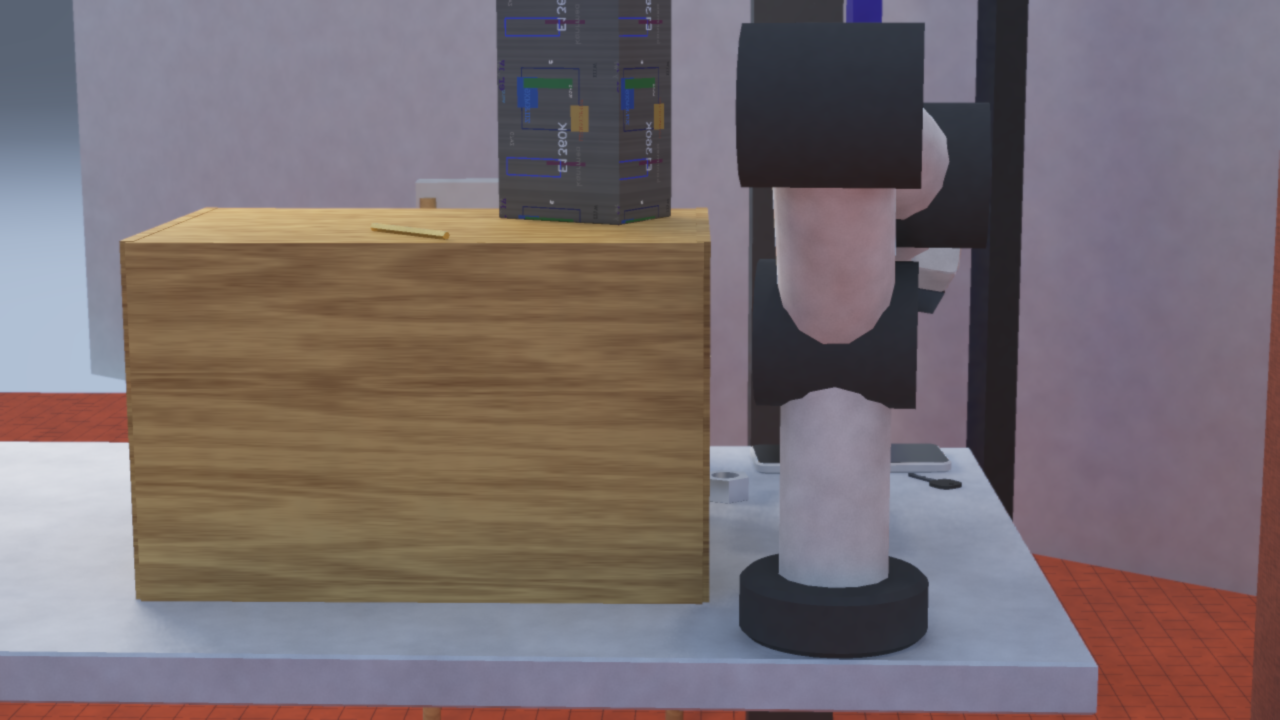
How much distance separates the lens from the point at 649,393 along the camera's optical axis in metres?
1.177

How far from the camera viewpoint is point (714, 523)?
1.390 m

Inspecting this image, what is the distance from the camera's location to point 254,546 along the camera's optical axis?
1199 mm

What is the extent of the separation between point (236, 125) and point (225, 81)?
132 mm

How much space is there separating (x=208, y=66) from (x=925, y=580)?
497.2 centimetres

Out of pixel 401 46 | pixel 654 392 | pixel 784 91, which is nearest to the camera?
pixel 784 91

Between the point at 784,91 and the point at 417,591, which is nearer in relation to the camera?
the point at 784,91

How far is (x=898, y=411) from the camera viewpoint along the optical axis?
4391 mm

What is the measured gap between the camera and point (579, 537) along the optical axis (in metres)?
1.193

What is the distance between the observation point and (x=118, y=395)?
6016 mm

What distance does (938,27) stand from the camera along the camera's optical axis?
419.9 cm

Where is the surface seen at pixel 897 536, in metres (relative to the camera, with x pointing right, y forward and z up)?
(0.175, 1.354, -0.120)

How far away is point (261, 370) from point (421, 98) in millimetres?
4131

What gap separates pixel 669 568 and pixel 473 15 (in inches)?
158.76

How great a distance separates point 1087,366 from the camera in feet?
13.372

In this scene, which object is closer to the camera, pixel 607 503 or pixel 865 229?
pixel 865 229

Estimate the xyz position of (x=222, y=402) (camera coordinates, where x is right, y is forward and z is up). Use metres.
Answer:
(-0.248, 1.184, -0.025)
